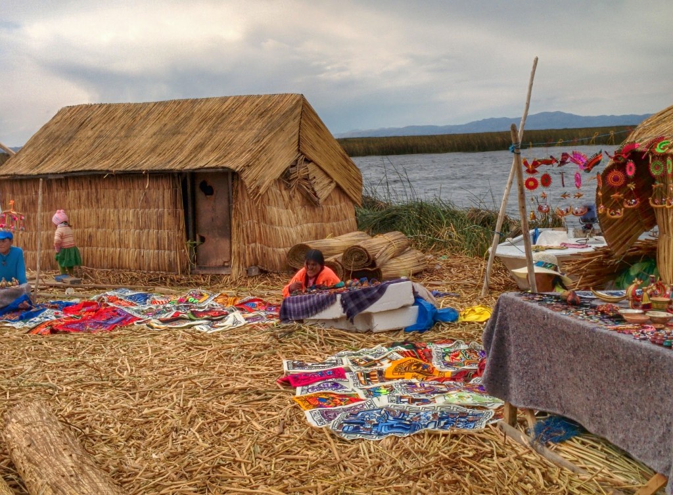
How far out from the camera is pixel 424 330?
6.30 m

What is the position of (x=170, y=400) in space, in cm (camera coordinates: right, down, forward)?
(-115, 106, 475)

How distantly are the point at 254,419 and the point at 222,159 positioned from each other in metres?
5.80

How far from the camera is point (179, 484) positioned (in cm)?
351

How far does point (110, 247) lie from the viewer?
1054cm

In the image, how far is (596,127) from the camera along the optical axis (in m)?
9.59

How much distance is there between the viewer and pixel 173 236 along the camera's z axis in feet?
32.9

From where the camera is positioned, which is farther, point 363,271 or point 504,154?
point 504,154

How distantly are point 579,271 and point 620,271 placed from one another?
14.6 inches

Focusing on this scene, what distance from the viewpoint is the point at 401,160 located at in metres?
49.1

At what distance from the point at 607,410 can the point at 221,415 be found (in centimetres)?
239

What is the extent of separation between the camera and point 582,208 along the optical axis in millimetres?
6949

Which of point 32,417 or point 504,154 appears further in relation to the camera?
point 504,154

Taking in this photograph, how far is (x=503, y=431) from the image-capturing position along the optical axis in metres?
3.83

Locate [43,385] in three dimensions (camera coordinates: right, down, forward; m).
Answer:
(-2.19, 1.03, 5.11)

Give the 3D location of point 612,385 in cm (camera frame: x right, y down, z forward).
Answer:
(122, 61, 302)

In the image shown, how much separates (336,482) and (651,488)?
1.45 meters

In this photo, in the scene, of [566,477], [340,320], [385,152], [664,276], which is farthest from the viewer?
[385,152]

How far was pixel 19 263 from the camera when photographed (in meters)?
7.75

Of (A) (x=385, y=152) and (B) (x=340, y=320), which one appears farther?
(A) (x=385, y=152)

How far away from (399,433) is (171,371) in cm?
227

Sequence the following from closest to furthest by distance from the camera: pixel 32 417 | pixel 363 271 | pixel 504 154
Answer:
pixel 32 417 → pixel 363 271 → pixel 504 154

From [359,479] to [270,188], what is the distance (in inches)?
259
